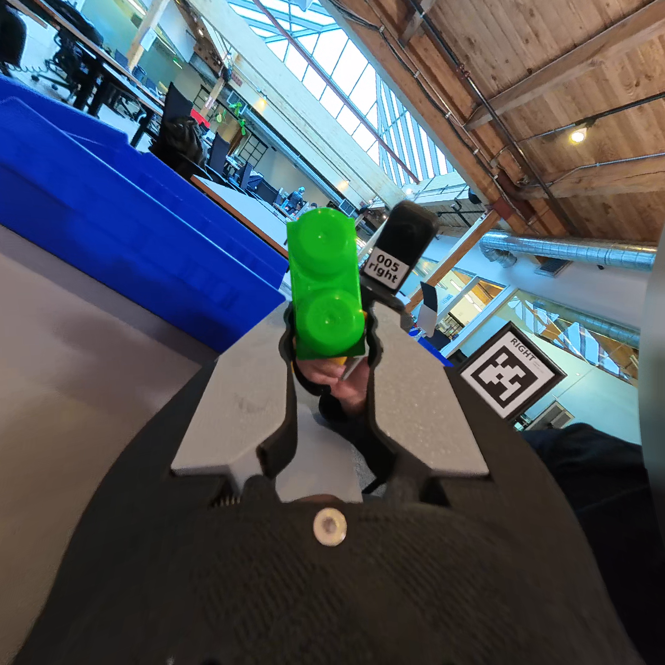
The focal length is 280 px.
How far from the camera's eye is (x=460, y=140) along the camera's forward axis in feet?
12.46

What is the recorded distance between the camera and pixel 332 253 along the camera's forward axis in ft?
0.36

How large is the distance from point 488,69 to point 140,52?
5.82 meters

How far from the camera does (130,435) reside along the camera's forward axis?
17.9 centimetres

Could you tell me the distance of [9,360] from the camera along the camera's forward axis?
165mm

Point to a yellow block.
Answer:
(337, 360)

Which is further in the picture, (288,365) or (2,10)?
(2,10)

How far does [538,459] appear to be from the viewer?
65 mm

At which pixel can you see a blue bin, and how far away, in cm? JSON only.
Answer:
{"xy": [108, 222], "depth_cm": 24.5}

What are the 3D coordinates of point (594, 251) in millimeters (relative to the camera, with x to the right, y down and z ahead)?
(2847, -884, 3036)

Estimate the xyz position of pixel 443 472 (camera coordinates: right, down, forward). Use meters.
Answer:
(0.025, 0.031, 0.062)

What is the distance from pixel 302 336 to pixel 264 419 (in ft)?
0.14

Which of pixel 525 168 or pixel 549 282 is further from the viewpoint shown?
pixel 549 282

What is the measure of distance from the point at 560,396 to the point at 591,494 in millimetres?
3931

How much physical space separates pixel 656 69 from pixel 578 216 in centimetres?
210.2

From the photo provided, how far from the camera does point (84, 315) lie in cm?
22.9

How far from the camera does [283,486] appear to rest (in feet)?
0.76

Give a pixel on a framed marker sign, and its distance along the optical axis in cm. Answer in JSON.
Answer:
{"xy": [510, 373], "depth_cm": 92.5}

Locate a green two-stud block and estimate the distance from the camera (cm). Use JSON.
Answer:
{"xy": [324, 280], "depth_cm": 11.6}

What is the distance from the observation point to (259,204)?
3.02m

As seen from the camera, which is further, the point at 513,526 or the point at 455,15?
the point at 455,15
